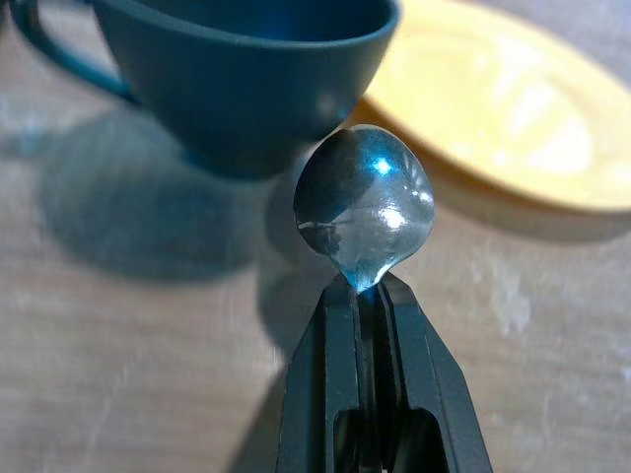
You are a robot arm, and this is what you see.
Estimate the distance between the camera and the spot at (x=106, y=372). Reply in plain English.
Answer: The camera is 10.4 cm from the spot at (x=106, y=372).
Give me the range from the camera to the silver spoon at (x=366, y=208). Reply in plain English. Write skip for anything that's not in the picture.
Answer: Estimated at 10.4 cm.
